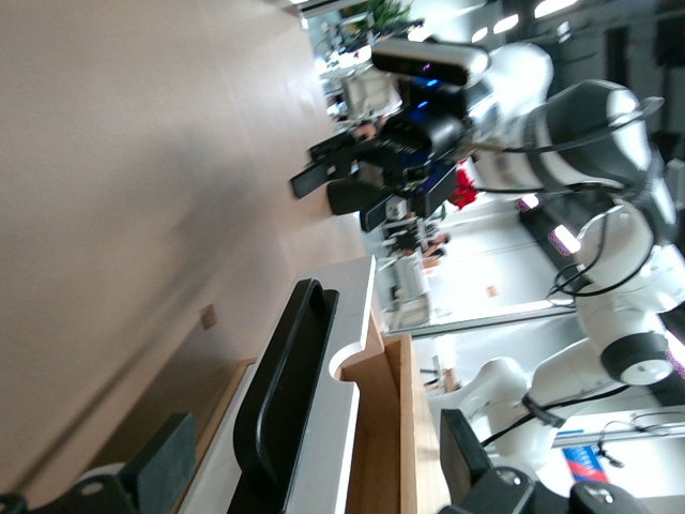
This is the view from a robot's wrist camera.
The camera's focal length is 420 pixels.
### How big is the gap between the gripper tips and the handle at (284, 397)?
0.073m in a straight line.

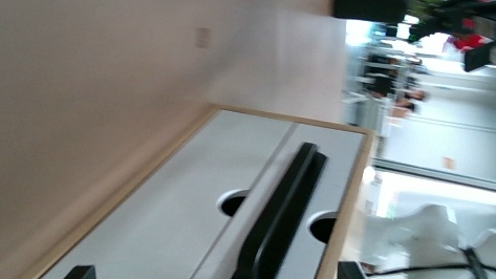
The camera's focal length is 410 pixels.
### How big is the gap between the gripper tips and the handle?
0.152m in a straight line.

